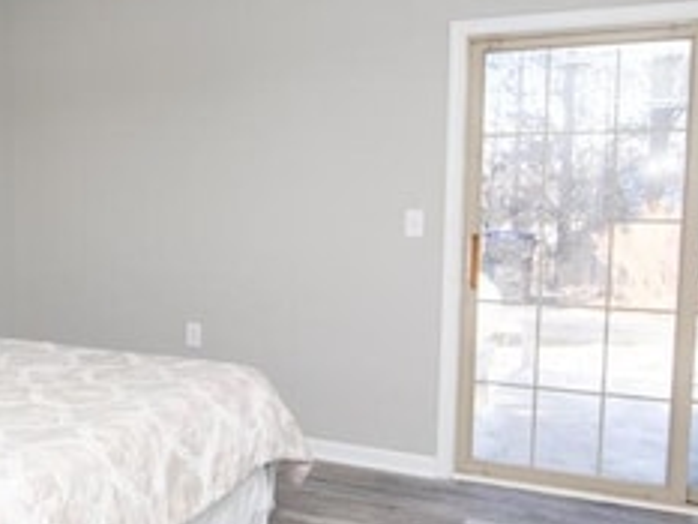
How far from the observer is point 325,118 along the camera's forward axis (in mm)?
4436

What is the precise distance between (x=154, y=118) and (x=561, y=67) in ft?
6.34

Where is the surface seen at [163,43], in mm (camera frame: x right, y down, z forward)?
(-968, -1139, 4650)

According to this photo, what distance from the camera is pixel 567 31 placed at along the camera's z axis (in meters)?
4.18

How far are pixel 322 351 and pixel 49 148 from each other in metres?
1.92

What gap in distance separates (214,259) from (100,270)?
70cm

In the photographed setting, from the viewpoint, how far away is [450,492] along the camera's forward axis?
4193 millimetres

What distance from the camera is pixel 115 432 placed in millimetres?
2380

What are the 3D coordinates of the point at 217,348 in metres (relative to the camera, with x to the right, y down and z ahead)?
(-0.69, 0.45, 4.68)

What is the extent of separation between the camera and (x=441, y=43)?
14.0 feet

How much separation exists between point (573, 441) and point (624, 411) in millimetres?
245

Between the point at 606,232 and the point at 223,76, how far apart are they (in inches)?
74.1

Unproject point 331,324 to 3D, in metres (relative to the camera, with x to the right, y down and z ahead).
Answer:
(-0.11, 0.30, 4.49)

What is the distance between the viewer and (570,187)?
14.1ft

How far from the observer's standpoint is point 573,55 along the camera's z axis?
4251mm

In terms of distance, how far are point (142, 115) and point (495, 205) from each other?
182 cm

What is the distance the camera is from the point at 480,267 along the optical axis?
4366 millimetres

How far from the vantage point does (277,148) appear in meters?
4.51
